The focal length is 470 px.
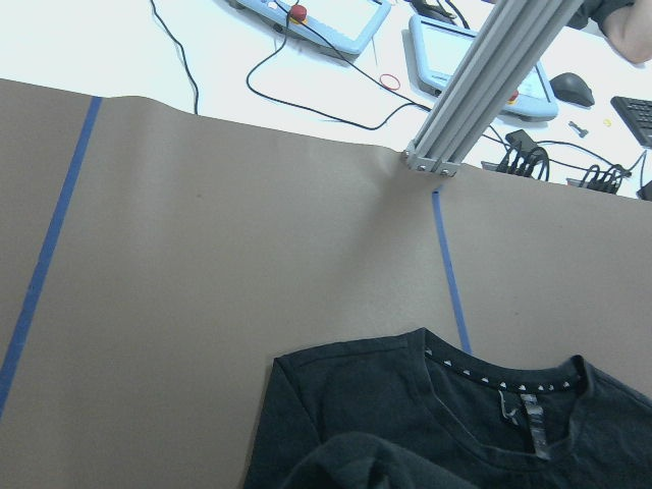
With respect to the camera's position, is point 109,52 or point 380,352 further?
point 109,52

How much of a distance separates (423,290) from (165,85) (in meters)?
0.489

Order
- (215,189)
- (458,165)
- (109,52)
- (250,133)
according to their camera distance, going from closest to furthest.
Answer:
(215,189) → (250,133) → (458,165) → (109,52)

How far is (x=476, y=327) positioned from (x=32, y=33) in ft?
2.385

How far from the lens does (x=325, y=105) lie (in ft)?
2.580

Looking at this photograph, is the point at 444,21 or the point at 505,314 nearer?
the point at 505,314

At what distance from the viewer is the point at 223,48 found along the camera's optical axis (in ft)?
2.582

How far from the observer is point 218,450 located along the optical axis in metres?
0.367

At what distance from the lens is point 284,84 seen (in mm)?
784

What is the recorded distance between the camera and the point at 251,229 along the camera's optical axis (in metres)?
0.484

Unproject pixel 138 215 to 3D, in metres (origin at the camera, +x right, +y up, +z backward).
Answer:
(-0.181, 0.031, -0.455)

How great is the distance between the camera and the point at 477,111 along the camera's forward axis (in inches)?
20.59

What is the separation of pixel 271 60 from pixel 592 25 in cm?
97.1

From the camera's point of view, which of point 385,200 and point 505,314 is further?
point 385,200

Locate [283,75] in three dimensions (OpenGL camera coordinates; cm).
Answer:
(-7.2, 28.7, -79.4)

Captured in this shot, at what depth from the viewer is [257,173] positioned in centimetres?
52.5

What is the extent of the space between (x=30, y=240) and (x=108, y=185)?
8.7cm

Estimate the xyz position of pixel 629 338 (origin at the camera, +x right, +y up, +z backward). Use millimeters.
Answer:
(355, -107, -554)

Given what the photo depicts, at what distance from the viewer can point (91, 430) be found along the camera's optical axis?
0.349m

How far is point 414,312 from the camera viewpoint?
488 mm

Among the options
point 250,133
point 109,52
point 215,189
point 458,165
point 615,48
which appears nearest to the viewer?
point 215,189

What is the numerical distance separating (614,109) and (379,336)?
0.929 metres

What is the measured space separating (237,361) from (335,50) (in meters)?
0.628
